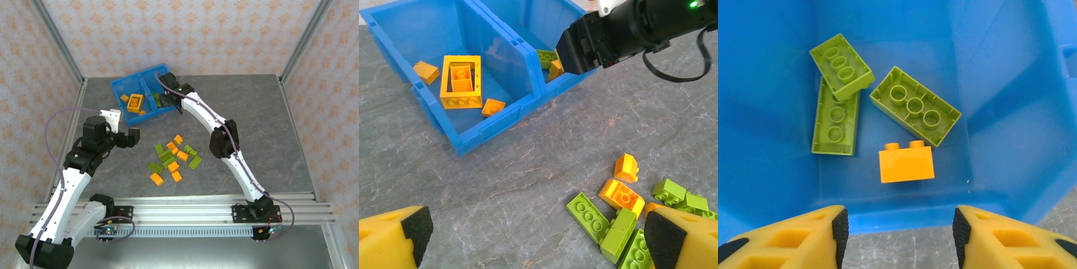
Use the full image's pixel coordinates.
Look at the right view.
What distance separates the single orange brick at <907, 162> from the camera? 132 mm
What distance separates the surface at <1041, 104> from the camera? 92 mm
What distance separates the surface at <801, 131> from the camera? 152 mm
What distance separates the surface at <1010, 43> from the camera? 112 mm
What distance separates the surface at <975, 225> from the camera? 72 mm
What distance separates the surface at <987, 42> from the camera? 137 mm
